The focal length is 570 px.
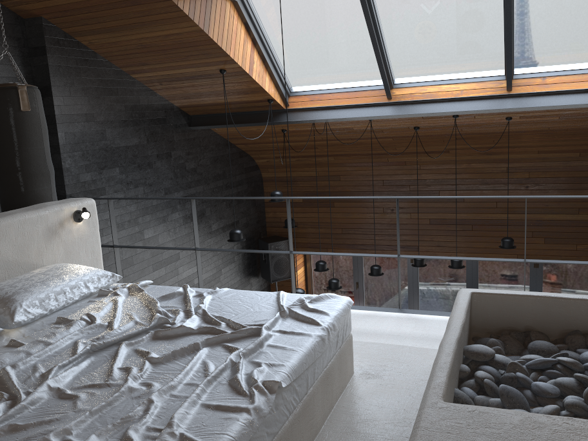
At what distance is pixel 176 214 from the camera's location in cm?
740

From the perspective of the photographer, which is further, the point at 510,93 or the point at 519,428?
the point at 510,93

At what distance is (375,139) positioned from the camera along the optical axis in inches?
320

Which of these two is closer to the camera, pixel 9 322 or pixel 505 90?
pixel 9 322

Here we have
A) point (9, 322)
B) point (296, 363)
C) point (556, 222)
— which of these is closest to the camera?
point (296, 363)

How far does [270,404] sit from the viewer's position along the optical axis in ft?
6.61

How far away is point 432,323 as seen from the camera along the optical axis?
428 cm

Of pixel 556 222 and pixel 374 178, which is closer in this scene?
pixel 556 222

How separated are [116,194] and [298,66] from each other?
2606 millimetres

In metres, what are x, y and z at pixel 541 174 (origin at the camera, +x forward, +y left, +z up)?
(8.29, -3.57, 0.66)

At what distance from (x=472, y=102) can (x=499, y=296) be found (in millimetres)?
3829

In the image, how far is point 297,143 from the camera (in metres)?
8.58

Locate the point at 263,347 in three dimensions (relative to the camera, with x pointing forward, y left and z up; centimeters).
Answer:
(243, 13, -54)

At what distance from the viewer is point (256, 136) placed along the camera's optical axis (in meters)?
8.39

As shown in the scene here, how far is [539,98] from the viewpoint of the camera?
6.15 metres

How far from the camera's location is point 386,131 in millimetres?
7762

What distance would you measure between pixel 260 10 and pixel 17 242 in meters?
3.89

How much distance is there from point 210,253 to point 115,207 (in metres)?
2.19

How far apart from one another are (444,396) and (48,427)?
53.9 inches

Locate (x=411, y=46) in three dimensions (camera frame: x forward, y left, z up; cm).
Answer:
(625, -127, 189)

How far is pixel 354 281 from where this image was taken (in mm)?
10168

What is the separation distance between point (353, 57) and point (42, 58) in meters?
3.29

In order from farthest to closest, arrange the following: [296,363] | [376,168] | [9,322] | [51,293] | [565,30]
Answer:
[376,168] > [565,30] > [51,293] > [9,322] > [296,363]
